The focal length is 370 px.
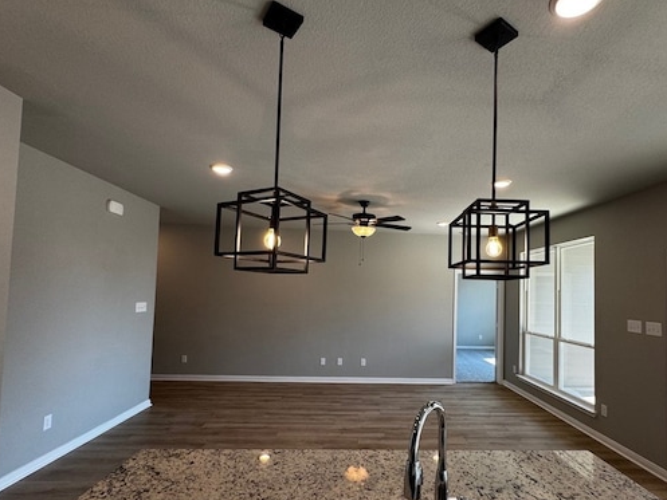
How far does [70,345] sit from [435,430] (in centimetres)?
382

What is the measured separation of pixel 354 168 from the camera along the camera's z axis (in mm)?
3283

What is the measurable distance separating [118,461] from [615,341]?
5.03 metres

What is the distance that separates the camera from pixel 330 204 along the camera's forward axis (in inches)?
179

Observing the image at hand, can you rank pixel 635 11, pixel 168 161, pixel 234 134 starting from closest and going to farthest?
pixel 635 11, pixel 234 134, pixel 168 161

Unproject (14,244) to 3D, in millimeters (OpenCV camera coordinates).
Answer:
(-2425, -21, 3108)

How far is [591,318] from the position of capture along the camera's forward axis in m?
4.17

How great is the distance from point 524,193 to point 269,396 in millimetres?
4394

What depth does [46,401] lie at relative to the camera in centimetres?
337

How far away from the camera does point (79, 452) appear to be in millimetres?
3607

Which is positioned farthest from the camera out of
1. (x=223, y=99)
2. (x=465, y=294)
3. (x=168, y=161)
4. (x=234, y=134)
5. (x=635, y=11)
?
(x=465, y=294)

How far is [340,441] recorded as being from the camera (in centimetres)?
378

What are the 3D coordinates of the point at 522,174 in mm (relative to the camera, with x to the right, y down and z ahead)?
(1675, -654, 3169)

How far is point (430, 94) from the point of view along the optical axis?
203 centimetres

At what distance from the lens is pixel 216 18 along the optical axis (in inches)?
63.0

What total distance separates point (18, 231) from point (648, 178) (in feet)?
17.2

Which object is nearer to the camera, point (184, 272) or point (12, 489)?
point (12, 489)

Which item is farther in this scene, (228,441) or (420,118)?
(228,441)

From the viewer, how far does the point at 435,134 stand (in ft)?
8.32

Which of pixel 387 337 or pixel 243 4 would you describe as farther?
pixel 387 337

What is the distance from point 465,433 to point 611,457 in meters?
1.41

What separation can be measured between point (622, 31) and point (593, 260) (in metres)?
3.42

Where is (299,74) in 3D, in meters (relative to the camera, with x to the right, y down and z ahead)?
(-0.15, -0.86, 1.93)
